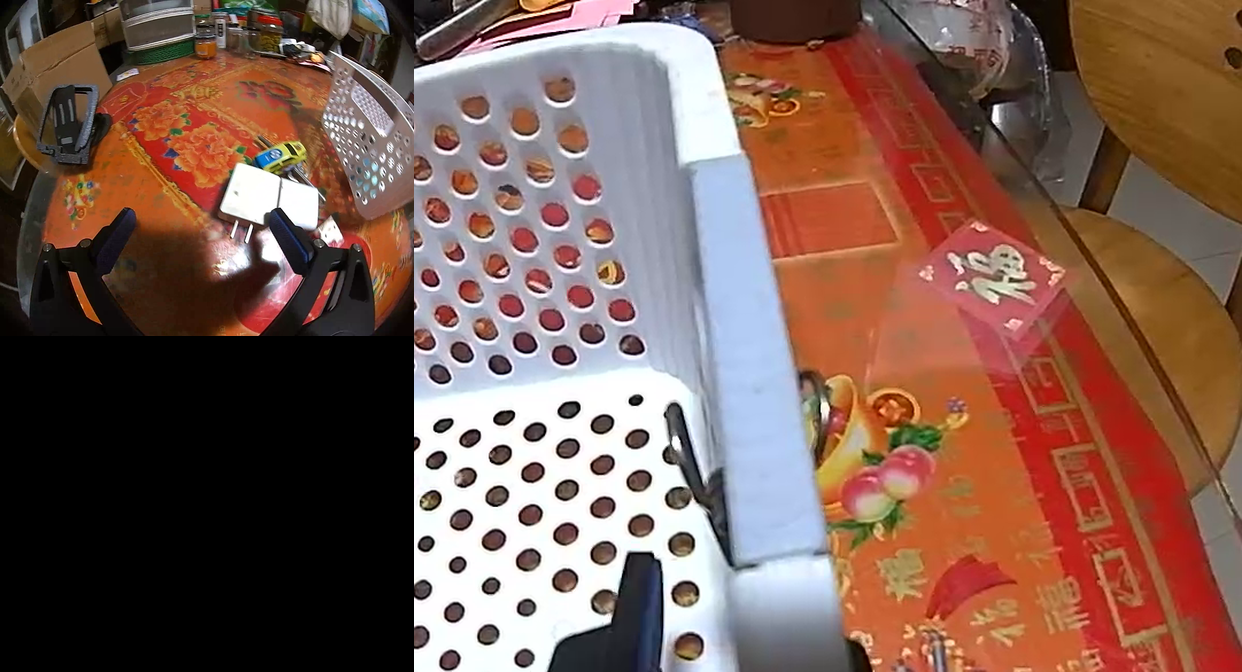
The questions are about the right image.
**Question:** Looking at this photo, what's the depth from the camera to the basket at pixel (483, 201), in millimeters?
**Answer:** about 180 millimeters

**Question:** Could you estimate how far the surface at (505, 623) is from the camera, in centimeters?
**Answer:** about 17.2 centimeters

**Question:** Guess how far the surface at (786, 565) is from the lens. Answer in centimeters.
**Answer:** about 7.0 centimeters

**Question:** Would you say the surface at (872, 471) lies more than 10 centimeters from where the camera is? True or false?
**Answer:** true

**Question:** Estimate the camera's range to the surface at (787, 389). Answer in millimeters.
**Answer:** about 84 millimeters

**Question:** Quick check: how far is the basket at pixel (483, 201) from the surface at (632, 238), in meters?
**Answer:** about 0.044 meters

